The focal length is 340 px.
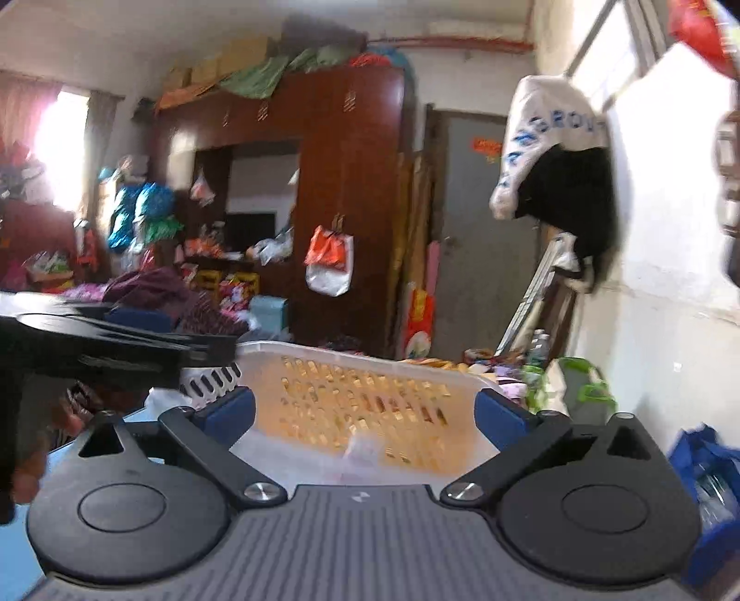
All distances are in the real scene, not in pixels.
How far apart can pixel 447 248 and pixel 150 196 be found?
8.593ft

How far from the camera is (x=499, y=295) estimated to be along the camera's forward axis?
8.246 feet

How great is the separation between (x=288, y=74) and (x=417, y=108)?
1141 mm

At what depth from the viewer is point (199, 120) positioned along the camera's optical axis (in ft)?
8.661

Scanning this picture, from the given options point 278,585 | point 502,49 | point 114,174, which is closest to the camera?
point 278,585

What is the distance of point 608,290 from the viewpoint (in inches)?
39.98

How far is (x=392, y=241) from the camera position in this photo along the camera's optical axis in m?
2.389

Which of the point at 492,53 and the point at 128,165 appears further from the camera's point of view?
the point at 128,165

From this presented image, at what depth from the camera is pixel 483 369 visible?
58.74 inches

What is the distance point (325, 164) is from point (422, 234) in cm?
91.7

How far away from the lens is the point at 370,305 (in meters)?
2.473

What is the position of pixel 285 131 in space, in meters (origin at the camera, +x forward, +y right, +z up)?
(2.426, -0.642, 1.393)

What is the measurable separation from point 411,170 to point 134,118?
319.5 centimetres

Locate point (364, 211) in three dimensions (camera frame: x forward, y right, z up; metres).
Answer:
(2.378, -0.011, 0.679)

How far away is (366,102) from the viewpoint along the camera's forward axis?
221.6 centimetres

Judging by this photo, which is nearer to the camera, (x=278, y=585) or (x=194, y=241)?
(x=278, y=585)

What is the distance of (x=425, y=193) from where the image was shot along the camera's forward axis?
260.1cm

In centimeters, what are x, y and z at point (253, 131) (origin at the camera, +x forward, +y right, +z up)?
(250.2, -94.4, 146.9)

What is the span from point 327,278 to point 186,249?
1.474 metres

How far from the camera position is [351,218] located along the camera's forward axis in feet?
7.907

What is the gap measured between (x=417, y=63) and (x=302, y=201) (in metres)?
1.684

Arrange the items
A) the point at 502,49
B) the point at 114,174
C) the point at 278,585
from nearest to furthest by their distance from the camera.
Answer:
the point at 278,585 → the point at 502,49 → the point at 114,174

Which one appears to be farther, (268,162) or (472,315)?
(268,162)
